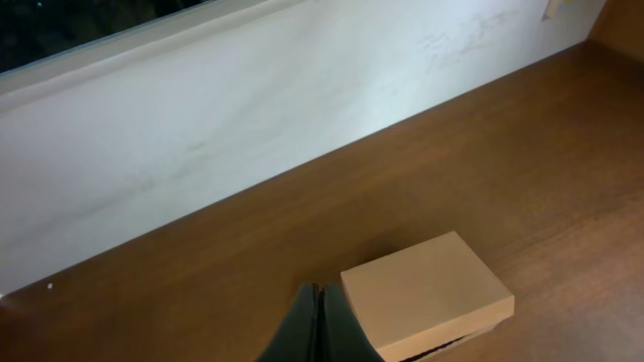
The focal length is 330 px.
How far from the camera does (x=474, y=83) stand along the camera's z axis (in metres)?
0.87

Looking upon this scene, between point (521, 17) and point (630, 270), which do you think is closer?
point (630, 270)

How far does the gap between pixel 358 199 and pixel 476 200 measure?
0.790 ft

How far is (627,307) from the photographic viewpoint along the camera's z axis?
52.0cm

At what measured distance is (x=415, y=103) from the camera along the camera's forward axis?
82.8 cm

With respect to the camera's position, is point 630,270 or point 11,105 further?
point 630,270

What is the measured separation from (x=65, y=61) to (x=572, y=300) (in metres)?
0.89

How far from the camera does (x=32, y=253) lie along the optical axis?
2.176ft

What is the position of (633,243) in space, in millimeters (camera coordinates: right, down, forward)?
(546, 110, 576)

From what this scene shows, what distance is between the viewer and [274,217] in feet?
2.39

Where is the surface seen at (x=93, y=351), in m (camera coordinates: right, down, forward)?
(-0.418, 0.312, 0.605)

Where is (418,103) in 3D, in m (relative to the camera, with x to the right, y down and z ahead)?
(0.243, -0.195, 0.834)

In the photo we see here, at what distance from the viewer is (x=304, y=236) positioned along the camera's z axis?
2.254 feet

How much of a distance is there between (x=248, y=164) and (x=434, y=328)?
0.50 meters

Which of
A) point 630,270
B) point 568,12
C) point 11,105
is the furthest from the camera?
point 568,12

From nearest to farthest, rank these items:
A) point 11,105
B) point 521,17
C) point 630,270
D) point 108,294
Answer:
point 11,105 → point 630,270 → point 108,294 → point 521,17

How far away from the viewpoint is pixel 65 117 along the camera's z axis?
512 millimetres

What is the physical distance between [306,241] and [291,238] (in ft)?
0.10

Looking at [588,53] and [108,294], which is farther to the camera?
[588,53]

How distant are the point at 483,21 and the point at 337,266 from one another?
2.033 ft

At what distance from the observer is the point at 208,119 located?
62.1 centimetres

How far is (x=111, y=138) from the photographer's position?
568mm

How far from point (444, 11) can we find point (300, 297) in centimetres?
74.2
